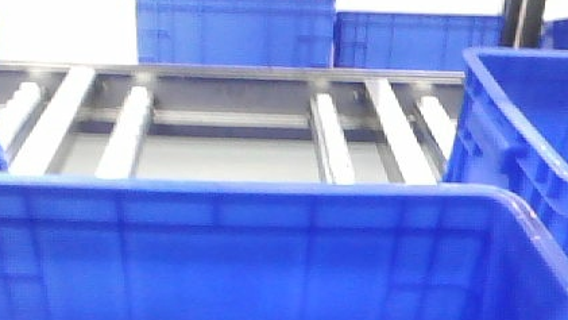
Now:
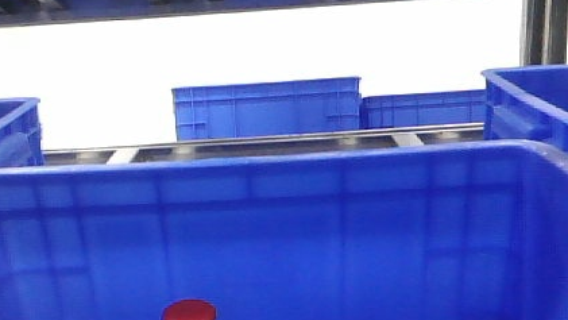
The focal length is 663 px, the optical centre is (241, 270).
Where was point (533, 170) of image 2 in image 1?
[504, 226]
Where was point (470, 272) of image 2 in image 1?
[428, 305]
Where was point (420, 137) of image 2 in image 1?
[393, 87]
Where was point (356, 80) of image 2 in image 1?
[332, 0]
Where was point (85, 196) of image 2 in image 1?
[40, 209]
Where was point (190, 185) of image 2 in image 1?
[154, 207]
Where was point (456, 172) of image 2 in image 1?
[427, 214]
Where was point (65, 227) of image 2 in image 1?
[17, 237]
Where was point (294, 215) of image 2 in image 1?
[260, 243]
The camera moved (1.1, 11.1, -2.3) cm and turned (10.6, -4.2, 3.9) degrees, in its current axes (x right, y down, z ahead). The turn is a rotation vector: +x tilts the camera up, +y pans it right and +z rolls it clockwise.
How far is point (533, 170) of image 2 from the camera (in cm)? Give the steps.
Match in image 1: (504, 226)
Lens distortion: small
Corrected for the turn = (504, 226) rotated by (-10.6, 4.2, -3.9) degrees = (563, 329)
Parallax in y = 329 - 170 = 159 px
Pixels from centre = 329 - 270 = 59 px
Depth = (focal length * move down - pixels from centre * move ahead) / parallax = (663 * 11.1 - 59 * (-2.3)) / 159 = (7359.3 - (-135.7)) / 159 = 7495 / 159 = 47.1 cm
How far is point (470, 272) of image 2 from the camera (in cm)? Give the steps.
Match in image 1: (428, 305)
Lens distortion: small
Corrected for the turn = (428, 305) rotated by (-10.6, 4.2, -3.9) degrees = (494, 418)
Parallax in y = 418 - 272 = 146 px
Pixels from centre = 418 - 270 = 148 px
Depth = (focal length * move down - pixels from centre * move ahead) / parallax = (663 * 11.1 - 148 * (-2.3)) / 146 = (7359.3 - (-340.4)) / 146 = 7699.7 / 146 = 52.7 cm
